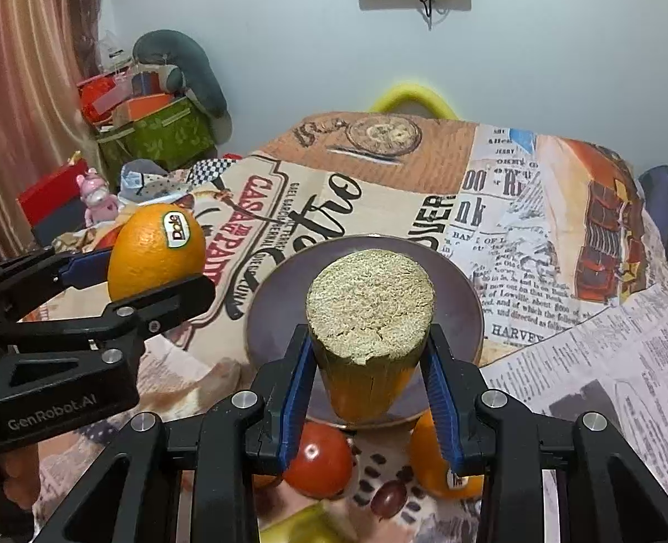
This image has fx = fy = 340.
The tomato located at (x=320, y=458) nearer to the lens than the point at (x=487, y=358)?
yes

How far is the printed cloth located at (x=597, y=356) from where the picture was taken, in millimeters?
219

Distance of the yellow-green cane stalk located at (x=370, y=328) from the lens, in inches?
4

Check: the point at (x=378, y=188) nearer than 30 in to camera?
yes

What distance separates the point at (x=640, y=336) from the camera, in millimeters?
215

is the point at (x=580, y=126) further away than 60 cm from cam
yes

